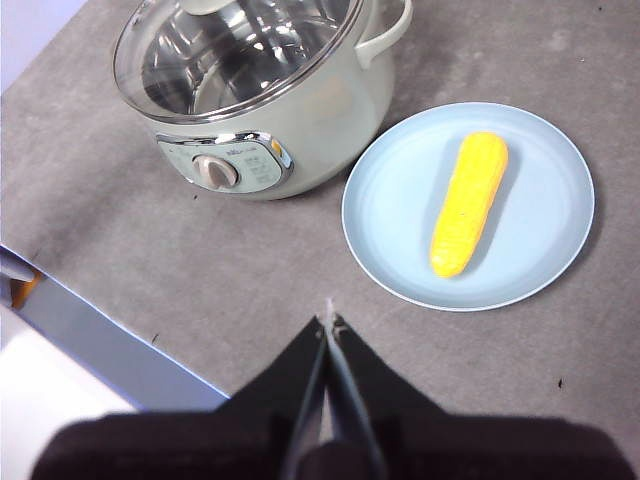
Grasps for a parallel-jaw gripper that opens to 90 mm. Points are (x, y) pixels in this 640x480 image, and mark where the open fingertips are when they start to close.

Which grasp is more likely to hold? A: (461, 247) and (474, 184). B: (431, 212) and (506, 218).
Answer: B

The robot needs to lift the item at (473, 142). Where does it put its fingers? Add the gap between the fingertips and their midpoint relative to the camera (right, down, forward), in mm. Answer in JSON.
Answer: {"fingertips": [[435, 206], [502, 221]], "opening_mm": 57, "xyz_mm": [118, -21, 381]}

